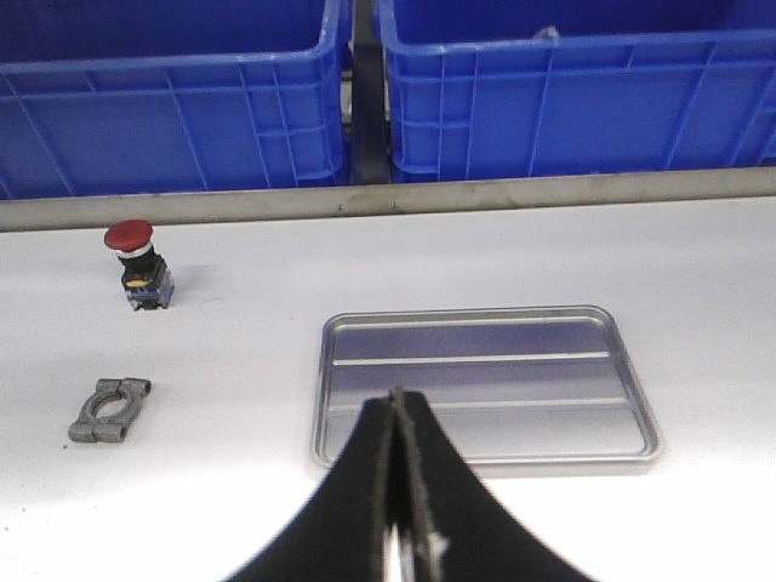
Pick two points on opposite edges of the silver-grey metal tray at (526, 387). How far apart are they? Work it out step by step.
Real span ≈ 23.4 cm
Edges: (319, 390), (638, 384)
Apparent span = √((638 - 319)² + (390 - 384)²) = 319 px
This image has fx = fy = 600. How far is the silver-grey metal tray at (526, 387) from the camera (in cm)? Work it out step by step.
Depth = focal length × real span / apparent span = 600 × 23.4 / 319 = 44.0 cm
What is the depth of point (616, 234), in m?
0.581
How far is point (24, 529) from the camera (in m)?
0.384
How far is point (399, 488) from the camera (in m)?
0.093
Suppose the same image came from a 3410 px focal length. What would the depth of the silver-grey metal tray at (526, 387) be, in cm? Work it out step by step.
Depth = focal length × real span / apparent span = 3410 × 23.4 / 319 = 250.1 cm
